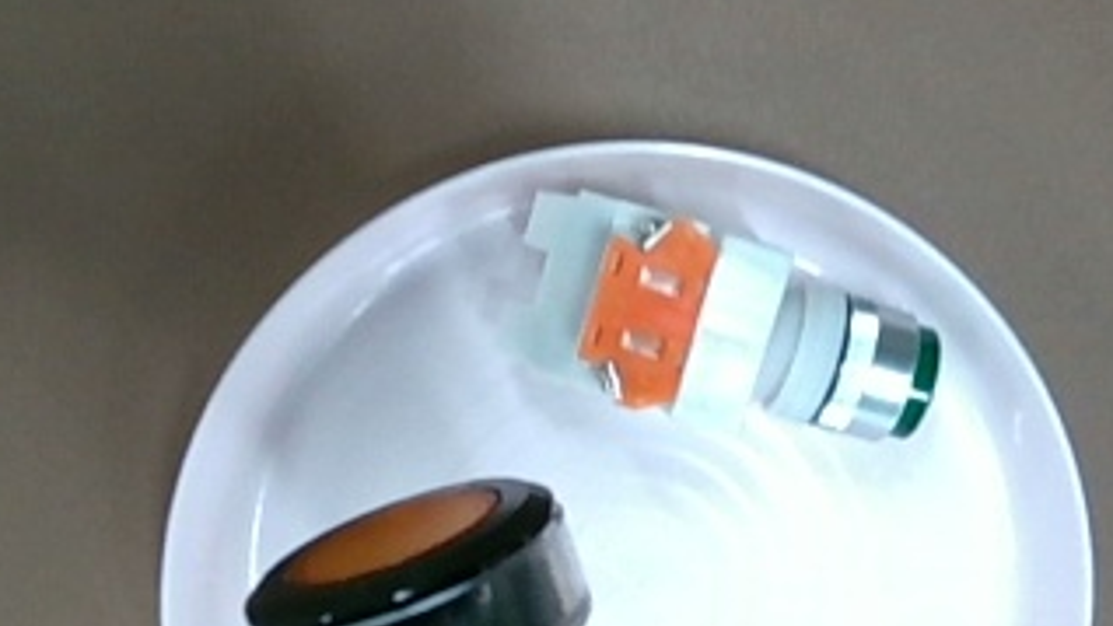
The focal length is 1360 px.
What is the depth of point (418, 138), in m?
0.27
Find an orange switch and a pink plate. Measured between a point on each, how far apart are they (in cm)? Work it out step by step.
Orange switch: pixel (425, 624), depth ≈ 12.9 cm
Pink plate: pixel (967, 606), depth ≈ 28.1 cm
Offset in the image plane ≈ 9.8 cm
Depth offset = 28.1 - 12.9 = 15.2 cm
Straight-line distance = √(offset in the image plane² + depth offset²) = √(9.8² + 15.2²) = 18.1 cm
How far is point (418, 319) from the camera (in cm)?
26.8
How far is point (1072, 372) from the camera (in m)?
0.28
